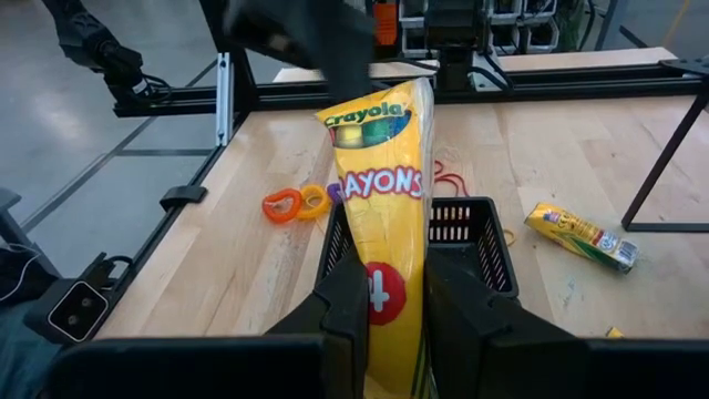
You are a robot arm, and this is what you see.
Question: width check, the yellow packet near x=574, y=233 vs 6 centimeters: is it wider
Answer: No.

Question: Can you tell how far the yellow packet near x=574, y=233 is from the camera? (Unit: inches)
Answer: 13.3 inches.

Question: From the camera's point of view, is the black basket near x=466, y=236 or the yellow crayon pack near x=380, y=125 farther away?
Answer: The black basket.

